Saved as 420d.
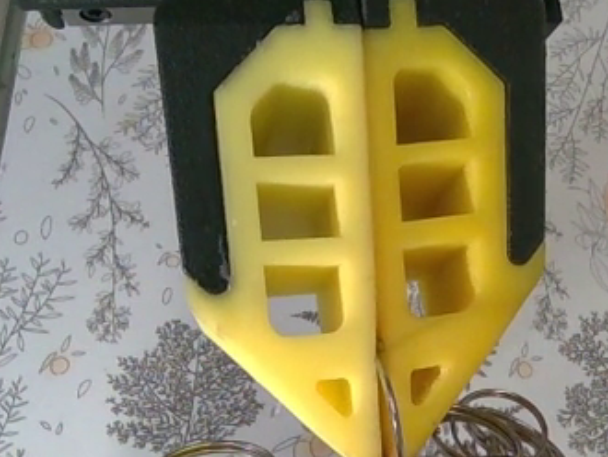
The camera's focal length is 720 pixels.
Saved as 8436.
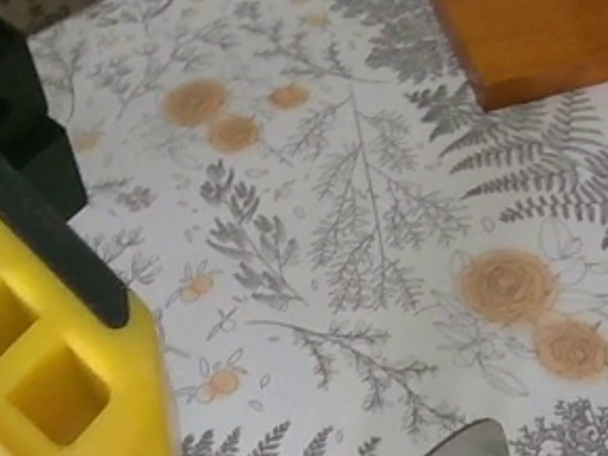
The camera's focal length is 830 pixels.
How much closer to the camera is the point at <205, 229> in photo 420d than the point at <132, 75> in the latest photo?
16.7 in
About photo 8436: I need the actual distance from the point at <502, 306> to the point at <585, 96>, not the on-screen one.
5.4 in
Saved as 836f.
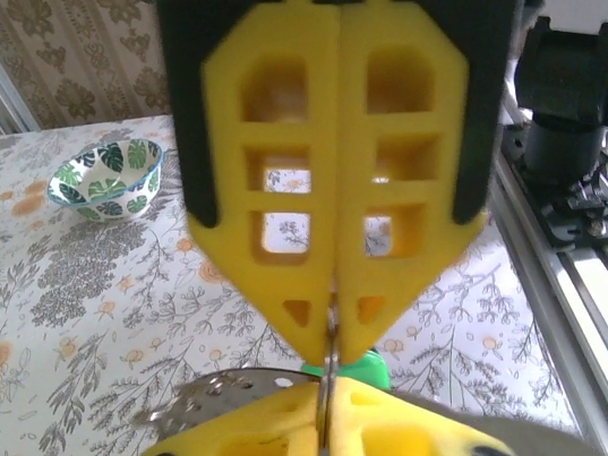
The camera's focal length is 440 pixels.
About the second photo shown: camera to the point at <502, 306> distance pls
14.4 in
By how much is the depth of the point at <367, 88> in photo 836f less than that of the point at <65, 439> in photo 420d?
8.9 in
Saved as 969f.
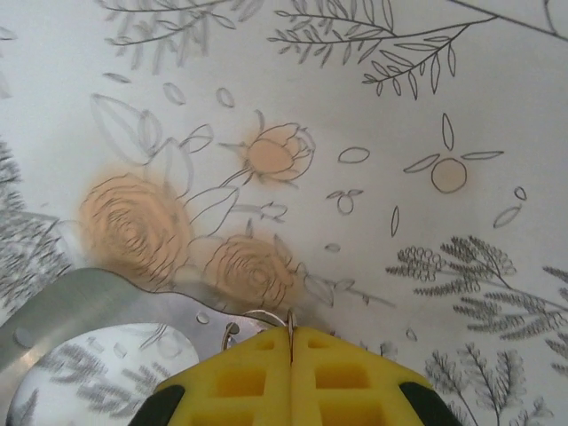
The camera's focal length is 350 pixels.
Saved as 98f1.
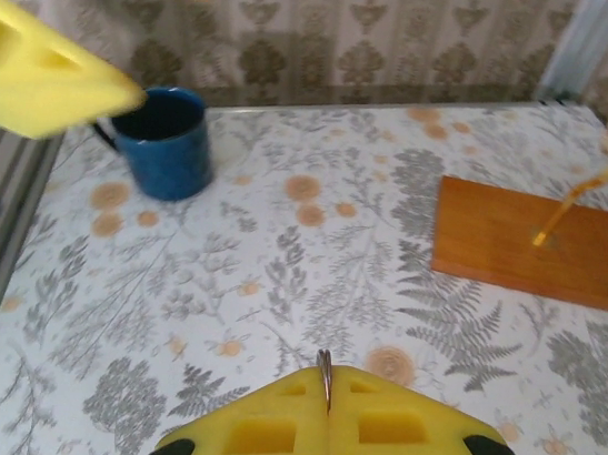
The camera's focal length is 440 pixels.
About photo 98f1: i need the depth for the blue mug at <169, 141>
15.6 in
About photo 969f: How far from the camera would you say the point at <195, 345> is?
4.7 in
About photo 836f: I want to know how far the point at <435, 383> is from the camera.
11.4 in
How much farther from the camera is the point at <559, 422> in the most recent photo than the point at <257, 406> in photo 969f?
10.6 in
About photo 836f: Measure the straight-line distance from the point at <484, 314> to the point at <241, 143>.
11.9 in
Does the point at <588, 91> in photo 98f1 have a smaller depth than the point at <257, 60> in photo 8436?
No
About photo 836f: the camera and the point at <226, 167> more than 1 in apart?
Yes
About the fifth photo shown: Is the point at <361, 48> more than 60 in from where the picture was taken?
No
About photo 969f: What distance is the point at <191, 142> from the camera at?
4.1 in
